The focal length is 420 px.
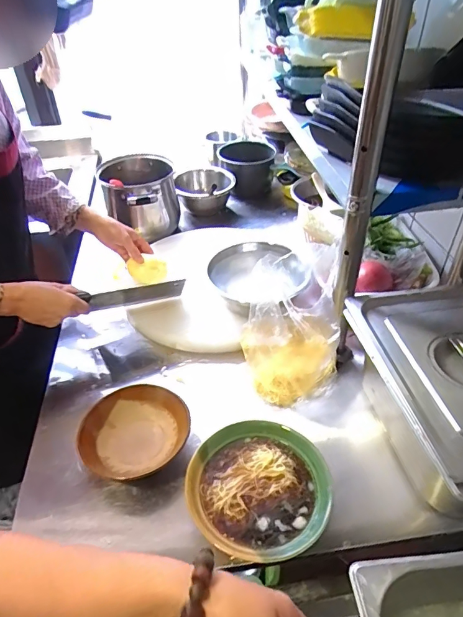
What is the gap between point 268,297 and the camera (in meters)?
0.806

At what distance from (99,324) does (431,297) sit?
62.6 cm

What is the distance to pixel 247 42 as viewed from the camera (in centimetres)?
129.6

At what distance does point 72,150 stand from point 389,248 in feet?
3.835

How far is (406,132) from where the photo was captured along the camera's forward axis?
1.896 ft

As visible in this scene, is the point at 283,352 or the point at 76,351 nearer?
the point at 283,352

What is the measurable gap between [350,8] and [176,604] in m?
0.929

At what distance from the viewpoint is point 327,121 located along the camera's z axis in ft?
2.299

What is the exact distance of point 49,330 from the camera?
2.500 ft

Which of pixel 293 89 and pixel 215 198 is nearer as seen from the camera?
pixel 293 89

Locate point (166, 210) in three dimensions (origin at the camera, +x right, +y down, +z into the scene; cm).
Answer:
(-16.6, -24.8, 106.8)

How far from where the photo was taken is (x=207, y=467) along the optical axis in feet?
1.907

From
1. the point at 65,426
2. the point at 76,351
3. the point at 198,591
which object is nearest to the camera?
the point at 198,591

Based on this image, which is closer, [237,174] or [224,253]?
[224,253]

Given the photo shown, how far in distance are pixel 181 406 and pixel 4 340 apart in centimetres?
35.3

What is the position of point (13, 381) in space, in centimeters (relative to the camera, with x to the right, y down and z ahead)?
(-41.1, 13.8, 79.2)

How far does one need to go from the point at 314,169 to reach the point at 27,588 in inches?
43.73

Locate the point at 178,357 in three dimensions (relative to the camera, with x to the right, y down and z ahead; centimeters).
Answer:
(-10.6, 9.7, 83.0)

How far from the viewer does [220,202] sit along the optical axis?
1.180 m

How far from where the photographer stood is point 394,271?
846mm

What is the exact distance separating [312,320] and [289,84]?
0.504 m

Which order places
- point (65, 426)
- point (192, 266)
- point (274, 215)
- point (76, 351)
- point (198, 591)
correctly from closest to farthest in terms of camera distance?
point (198, 591), point (65, 426), point (76, 351), point (192, 266), point (274, 215)

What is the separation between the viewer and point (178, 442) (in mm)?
628
